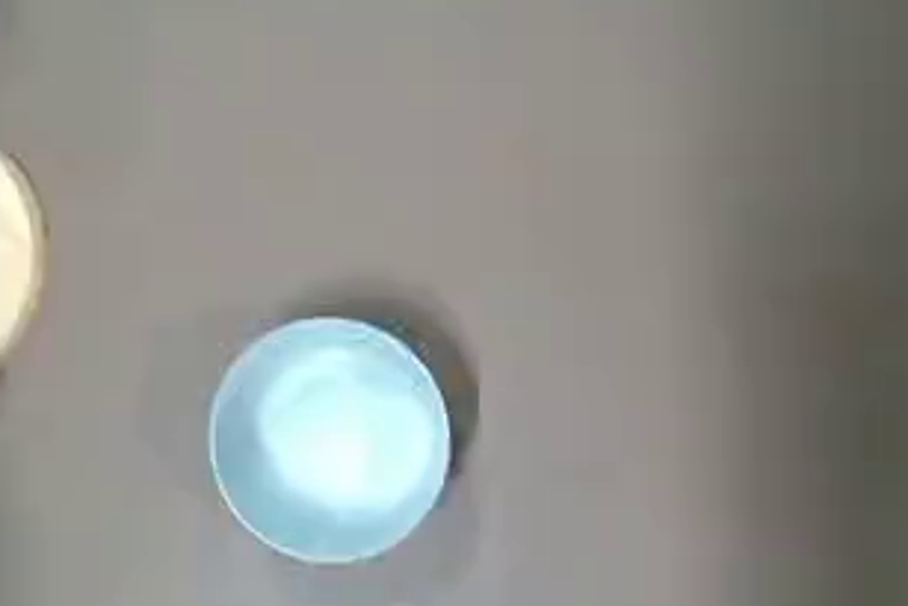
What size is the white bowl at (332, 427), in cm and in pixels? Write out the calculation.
True span ≈ 12.1 cm
Opposite edges: (331, 320), (331, 563)
Span in the image = 563 − 320 = 243 px
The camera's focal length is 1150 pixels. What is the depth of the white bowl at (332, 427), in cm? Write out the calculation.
Depth = focal length × true span ÷ span in the image = 1150 × 12.1 ÷ 243 = 57.3 cm
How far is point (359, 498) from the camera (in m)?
0.600
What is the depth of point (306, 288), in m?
0.608
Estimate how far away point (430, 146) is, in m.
0.602
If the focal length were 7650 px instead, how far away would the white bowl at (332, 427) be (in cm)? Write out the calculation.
Depth = focal length × true span ÷ span in the image = 7650 × 12.1 ÷ 243 = 380.9 cm
